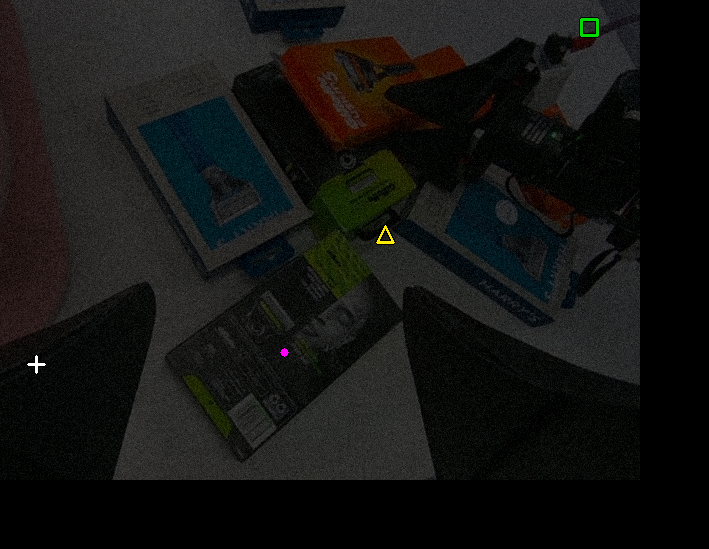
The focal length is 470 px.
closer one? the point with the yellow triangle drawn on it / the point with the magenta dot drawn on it the point with the magenta dot drawn on it
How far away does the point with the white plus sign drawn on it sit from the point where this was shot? 7.9 cm
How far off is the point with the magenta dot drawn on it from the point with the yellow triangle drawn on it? 18.9 cm
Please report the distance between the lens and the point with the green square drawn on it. 74.4 cm
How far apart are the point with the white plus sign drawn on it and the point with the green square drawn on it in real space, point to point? 89.0 cm
